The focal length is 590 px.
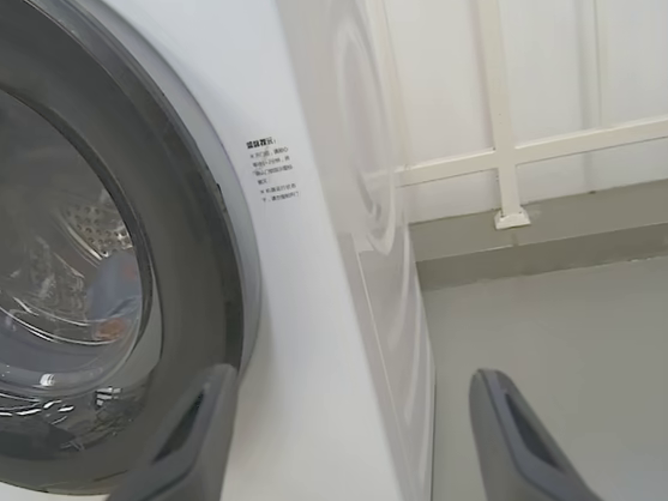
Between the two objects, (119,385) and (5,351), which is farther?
(5,351)

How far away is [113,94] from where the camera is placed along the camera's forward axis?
376 millimetres

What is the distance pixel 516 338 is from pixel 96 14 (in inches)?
30.96

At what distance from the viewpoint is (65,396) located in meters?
0.52

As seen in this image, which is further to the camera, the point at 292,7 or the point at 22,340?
the point at 22,340

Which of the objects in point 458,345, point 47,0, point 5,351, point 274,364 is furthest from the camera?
point 458,345

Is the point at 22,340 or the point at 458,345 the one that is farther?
the point at 458,345

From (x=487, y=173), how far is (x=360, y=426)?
0.79 meters

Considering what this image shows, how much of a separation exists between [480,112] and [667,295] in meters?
0.46

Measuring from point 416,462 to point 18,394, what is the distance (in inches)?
15.55

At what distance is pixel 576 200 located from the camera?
1.21 meters

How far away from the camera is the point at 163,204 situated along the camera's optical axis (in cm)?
40.2

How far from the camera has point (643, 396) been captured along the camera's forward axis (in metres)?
0.76

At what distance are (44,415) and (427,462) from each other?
405 mm

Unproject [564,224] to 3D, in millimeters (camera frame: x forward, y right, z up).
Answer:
(1147, 447, 49)

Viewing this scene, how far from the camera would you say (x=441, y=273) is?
3.720 ft

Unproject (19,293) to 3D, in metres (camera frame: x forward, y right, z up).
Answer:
(0.582, -0.312, -0.043)

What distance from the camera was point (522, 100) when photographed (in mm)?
1126

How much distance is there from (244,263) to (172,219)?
0.06 metres

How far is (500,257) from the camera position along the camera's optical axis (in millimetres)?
1116

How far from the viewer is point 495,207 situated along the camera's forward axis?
1191mm

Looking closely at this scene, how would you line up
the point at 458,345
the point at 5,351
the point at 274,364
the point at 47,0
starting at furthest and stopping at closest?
the point at 458,345 > the point at 5,351 > the point at 274,364 > the point at 47,0

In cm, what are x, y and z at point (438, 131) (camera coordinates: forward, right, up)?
(113.9, 19.9, 22.6)
